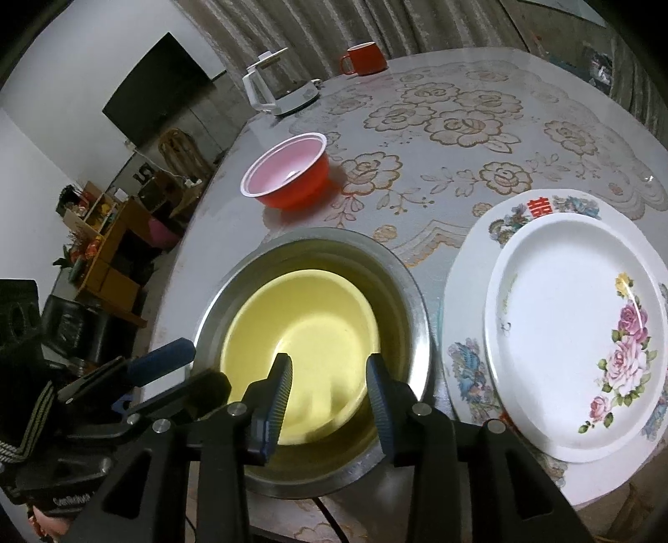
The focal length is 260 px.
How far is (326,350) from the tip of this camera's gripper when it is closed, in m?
0.06

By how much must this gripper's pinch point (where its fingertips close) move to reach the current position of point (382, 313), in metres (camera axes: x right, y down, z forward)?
(0.029, -0.025, 0.011)

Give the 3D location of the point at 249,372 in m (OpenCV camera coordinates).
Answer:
(-0.060, 0.061, 0.185)

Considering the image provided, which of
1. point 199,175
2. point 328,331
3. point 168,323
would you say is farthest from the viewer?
point 199,175

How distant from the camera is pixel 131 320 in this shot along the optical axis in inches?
76.70

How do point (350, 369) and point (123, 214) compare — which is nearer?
point (350, 369)

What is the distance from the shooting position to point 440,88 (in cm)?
32.0

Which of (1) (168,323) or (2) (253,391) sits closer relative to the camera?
(2) (253,391)

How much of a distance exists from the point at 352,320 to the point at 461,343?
0.259 ft

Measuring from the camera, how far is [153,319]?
1.98 meters

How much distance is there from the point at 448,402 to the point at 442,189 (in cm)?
18.8

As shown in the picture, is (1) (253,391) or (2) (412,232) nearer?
(1) (253,391)

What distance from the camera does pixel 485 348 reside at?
0.364 feet

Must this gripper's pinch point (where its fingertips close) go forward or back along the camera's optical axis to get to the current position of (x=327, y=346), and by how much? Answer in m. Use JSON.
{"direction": "forward", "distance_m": 0.058}

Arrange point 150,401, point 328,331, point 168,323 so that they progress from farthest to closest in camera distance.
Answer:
point 168,323
point 328,331
point 150,401

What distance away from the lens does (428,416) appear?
71 mm

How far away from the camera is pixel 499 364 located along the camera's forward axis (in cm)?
10.2

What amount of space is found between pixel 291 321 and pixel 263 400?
0.409ft

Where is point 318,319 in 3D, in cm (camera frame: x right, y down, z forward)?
(-0.8, 2.1, 19.9)

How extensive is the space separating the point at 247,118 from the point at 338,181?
1.92 meters

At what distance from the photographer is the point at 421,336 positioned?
11.5 centimetres

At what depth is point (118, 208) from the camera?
2.07m

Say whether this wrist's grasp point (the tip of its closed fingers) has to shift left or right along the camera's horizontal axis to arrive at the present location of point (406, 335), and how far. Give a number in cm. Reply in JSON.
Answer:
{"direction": "right", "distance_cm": 3.7}

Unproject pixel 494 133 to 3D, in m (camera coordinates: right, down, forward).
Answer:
(0.203, -0.194, 0.219)

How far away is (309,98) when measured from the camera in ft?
1.60

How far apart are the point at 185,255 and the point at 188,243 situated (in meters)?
0.03

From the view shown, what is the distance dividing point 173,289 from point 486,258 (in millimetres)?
398
